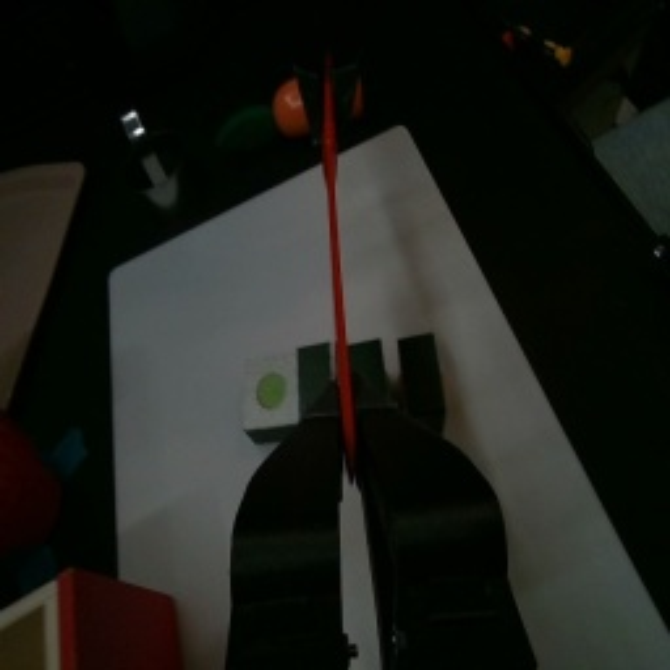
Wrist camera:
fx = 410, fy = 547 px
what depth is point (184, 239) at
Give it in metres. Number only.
0.366
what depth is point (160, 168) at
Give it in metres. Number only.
0.397
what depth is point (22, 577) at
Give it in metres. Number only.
0.273
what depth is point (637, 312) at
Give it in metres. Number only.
0.262
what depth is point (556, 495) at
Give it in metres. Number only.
0.227
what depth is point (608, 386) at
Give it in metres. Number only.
0.248
